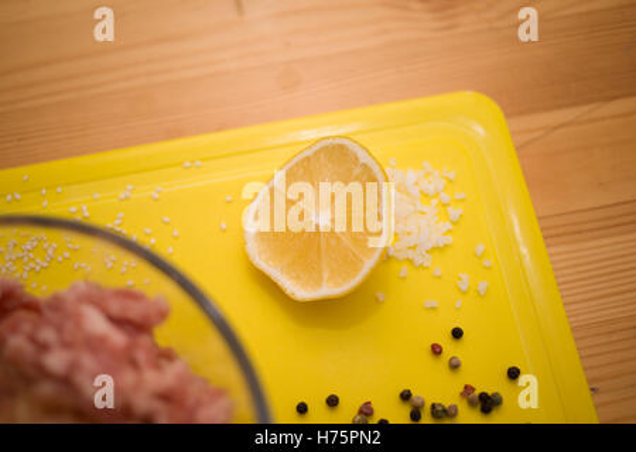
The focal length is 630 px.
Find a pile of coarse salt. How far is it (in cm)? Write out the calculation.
Position in the image: (421, 212)
Endpoints: (417, 266), (424, 163)
Span in the image = √((424 − 417)² + (266 − 163)²) = 103 px
Real span ≈ 4.1 cm
Distance from the camera = focal length × real span / span in the image = 630 × 4.1 / 103 = 25.1 cm
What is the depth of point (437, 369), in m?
0.237
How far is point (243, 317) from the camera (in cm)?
24.3
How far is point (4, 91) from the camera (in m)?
0.280
